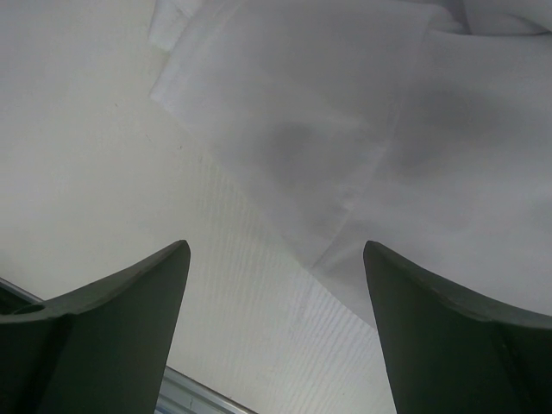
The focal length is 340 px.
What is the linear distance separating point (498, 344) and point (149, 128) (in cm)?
21.1

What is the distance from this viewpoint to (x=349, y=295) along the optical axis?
0.213 meters

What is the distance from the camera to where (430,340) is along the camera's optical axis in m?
0.086

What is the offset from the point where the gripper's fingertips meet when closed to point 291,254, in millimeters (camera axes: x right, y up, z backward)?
(10, -10, -66)

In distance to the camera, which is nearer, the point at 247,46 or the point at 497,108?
the point at 497,108

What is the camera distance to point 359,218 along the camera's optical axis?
19.0 centimetres

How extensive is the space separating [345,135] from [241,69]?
0.066 m

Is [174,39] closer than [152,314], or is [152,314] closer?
[152,314]

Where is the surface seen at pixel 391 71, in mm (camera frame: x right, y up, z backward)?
(54, 66, -157)

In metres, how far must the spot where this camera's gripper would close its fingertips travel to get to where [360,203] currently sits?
0.064

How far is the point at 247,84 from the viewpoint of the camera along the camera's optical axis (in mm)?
182

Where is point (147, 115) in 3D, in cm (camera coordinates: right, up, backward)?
(-8.2, 6.1, -21.1)

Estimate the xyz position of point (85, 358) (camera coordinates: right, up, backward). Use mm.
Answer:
(-41, -31, -71)

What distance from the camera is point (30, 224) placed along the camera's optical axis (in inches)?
11.75

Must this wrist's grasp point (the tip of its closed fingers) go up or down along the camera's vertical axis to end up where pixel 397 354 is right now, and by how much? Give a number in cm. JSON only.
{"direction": "down", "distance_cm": 2.9}

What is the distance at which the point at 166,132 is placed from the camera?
0.693 feet

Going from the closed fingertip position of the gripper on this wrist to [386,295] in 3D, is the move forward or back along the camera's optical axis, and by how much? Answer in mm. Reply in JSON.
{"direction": "back", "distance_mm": 29}

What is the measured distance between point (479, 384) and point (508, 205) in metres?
0.127

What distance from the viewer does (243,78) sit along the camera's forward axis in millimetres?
181

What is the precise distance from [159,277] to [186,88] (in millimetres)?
125

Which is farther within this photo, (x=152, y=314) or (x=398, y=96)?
(x=398, y=96)

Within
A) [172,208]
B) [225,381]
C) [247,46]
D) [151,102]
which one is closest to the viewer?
[247,46]

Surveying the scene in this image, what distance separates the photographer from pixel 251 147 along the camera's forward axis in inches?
7.70

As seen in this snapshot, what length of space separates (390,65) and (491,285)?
0.418ft

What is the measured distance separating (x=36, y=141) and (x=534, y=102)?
314mm

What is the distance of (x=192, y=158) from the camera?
212 mm

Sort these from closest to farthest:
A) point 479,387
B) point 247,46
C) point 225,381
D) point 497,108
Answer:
1. point 479,387
2. point 497,108
3. point 247,46
4. point 225,381
